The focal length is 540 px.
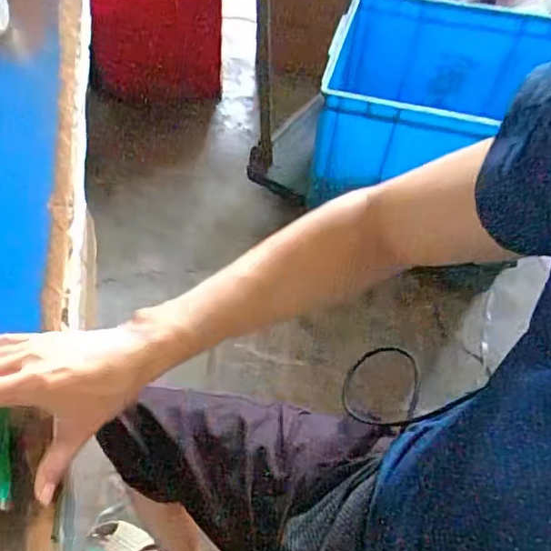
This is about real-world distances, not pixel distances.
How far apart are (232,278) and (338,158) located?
83.6cm

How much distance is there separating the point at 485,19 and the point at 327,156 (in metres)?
0.47

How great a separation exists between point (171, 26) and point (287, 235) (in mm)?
1482

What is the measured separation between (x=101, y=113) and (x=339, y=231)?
58.29 inches

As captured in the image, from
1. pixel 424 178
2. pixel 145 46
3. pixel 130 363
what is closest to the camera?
pixel 130 363

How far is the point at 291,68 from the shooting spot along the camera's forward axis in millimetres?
2032

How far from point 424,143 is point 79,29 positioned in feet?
2.24

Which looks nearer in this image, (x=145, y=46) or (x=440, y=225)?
(x=440, y=225)

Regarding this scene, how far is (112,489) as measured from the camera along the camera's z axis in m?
1.06

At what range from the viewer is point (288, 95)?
2.06 metres

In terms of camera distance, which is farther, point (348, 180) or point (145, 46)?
point (145, 46)

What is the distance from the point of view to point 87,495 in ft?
3.42

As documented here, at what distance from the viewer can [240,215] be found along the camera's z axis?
4.966ft

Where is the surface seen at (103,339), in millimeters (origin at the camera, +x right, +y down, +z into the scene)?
(-138, 51, 418)

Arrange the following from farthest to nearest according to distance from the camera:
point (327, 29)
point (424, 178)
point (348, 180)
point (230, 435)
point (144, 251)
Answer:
point (327, 29) > point (144, 251) > point (348, 180) > point (230, 435) > point (424, 178)

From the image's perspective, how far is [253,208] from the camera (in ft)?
4.94

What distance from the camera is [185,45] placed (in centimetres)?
175.9

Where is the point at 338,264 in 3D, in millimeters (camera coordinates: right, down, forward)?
(51, -9, 462)

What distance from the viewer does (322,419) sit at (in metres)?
0.64

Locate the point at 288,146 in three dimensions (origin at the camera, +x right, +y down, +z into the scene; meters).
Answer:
(0.029, -0.329, 1.435)

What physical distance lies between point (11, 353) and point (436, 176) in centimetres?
35.3

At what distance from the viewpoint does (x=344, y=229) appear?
45.7cm

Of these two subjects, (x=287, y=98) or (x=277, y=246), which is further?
(x=287, y=98)
